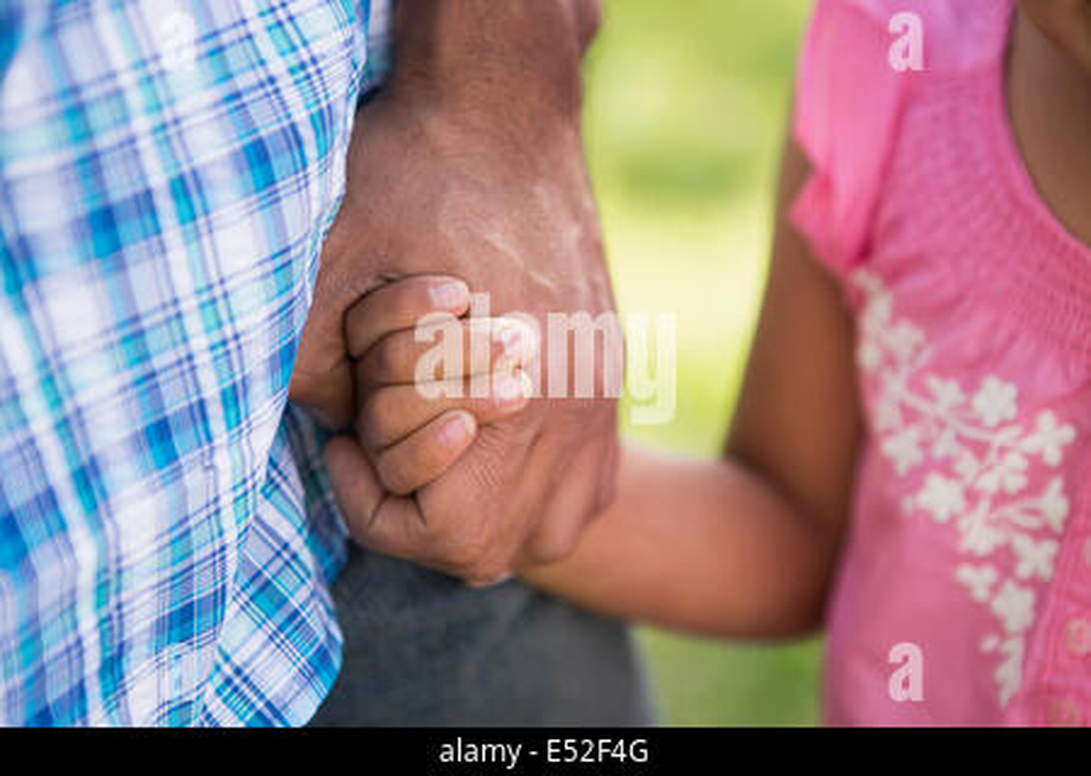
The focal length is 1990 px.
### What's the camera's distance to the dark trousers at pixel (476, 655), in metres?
roughly 0.596m

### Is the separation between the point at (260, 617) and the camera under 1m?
yes

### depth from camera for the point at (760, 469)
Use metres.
roughly 0.657m

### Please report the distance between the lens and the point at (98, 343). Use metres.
roughly 0.433m

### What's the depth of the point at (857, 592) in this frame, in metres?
roughly 0.603m

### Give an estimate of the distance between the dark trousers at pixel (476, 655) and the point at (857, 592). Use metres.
roughly 0.117m

